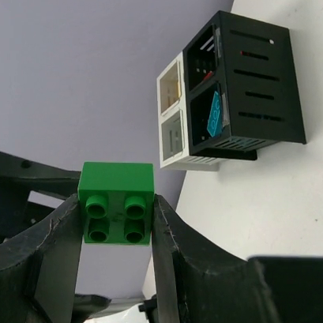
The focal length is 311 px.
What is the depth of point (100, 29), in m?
0.62
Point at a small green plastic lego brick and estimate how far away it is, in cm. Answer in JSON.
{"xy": [116, 204], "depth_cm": 13.4}
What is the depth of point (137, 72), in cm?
67.3
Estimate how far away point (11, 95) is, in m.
0.63
